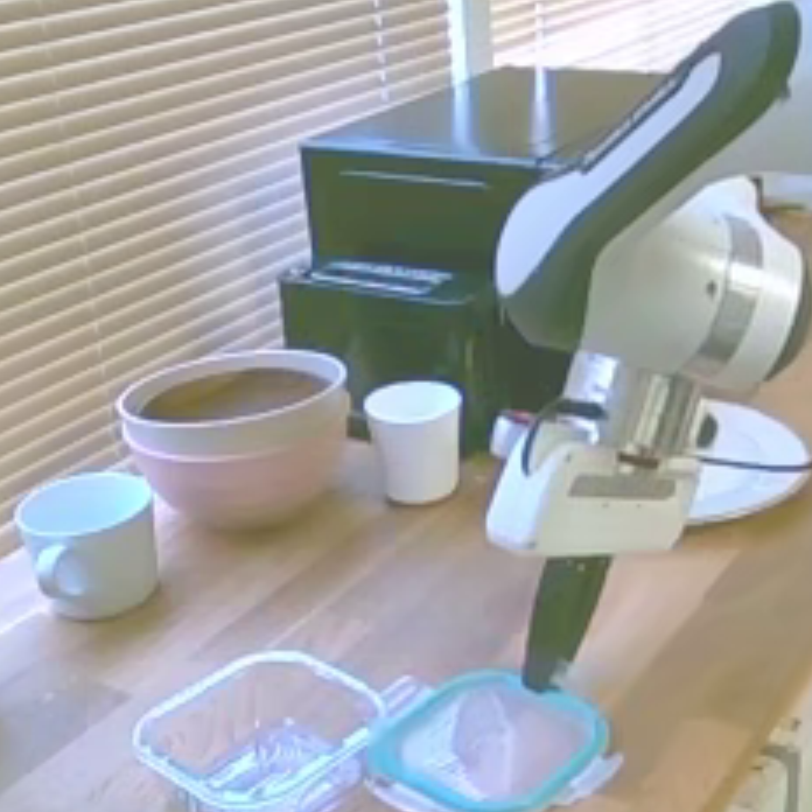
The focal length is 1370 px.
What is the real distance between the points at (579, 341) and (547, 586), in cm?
20.6
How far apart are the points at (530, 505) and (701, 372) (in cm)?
12.8
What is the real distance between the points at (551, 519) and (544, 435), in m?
0.052
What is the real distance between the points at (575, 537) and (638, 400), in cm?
9.4
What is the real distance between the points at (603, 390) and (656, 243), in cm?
13.6
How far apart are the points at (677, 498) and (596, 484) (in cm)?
10.8
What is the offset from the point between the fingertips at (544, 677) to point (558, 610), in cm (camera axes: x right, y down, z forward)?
0.8, -4.7, -2.5
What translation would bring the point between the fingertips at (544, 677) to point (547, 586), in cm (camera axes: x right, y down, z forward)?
0.1, -6.3, -2.3
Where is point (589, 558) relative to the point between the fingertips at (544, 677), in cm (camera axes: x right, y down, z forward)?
2.8, -8.1, -2.7
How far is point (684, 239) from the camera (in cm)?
74.3
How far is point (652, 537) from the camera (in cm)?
94.2
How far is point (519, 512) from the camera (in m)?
0.818
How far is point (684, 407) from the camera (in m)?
0.861
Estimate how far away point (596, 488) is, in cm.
86.6
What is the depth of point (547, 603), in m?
0.904
